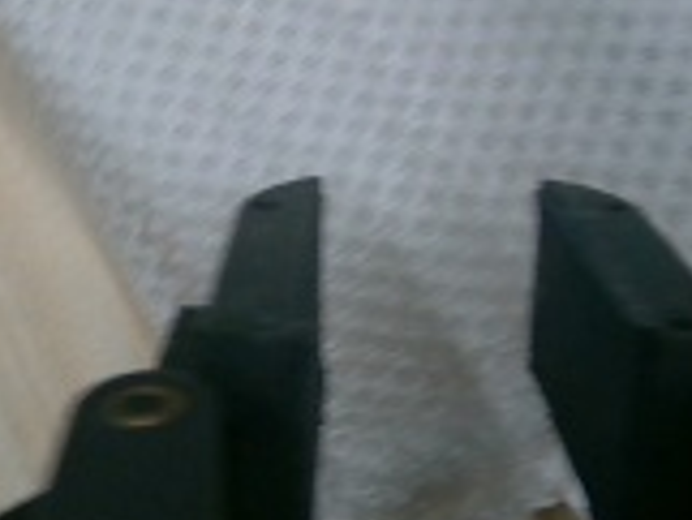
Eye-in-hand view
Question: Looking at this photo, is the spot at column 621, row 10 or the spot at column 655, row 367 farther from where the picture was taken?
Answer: spot at column 621, row 10

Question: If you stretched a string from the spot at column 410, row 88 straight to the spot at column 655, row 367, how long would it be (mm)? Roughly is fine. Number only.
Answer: 53

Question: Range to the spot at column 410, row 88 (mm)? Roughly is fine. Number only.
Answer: 114

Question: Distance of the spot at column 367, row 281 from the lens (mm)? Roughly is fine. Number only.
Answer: 108

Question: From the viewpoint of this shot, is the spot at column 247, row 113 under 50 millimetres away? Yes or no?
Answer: No.

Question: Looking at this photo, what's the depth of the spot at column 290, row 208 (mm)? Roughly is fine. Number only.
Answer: 92

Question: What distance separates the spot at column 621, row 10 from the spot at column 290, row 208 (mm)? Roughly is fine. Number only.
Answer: 49

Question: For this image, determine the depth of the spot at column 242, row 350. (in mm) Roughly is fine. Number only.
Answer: 72

